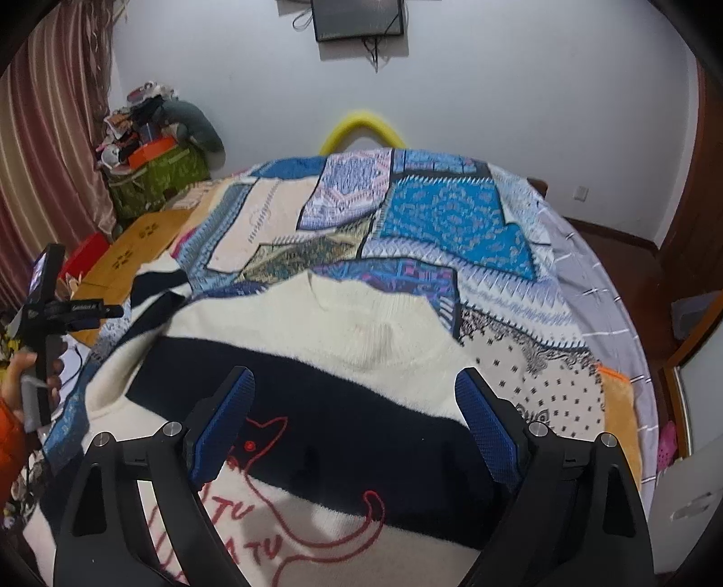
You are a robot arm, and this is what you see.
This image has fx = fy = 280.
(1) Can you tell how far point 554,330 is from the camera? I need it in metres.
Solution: 0.301
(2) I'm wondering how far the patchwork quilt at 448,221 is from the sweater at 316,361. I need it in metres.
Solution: 0.354
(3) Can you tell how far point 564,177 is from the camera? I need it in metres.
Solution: 1.116
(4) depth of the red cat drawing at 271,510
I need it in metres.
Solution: 0.136
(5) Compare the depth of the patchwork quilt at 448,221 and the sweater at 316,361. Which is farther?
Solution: patchwork quilt
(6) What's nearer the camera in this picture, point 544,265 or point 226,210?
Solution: point 544,265
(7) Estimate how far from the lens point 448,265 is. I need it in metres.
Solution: 0.337
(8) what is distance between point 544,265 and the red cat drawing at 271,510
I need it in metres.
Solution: 0.473
